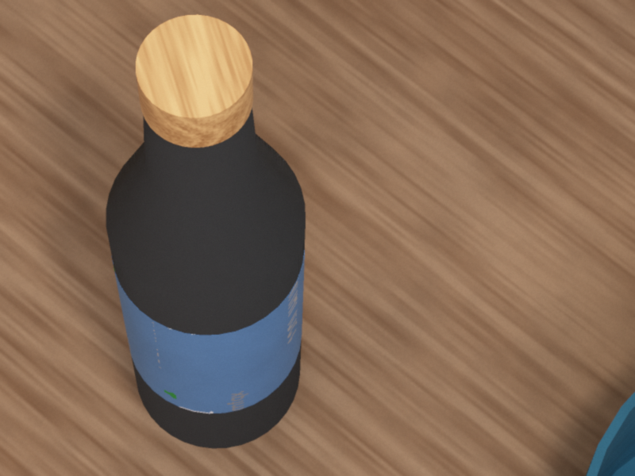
[request] Any idea how far the point at (625,408) is from the bottle at (207,243)? Use a full sentence.
[reply] The segment joining the point at (625,408) and the bottle at (207,243) has a length of 148 millimetres.
[request] From this vantage point, how far off is the bottle at (207,243)? Use a full sentence.
[reply] The distance between the lens and the bottle at (207,243) is 552 millimetres.
[request] If I drew a straight line from the point at (248,295) to the point at (179,361), how long would it be? Use a full sentence.
[reply] The distance separating the point at (248,295) and the point at (179,361) is roughly 56 millimetres.
[request] Please determine whether the point at (105,257) is closer to the camera than the point at (248,295). True or false?
[reply] False
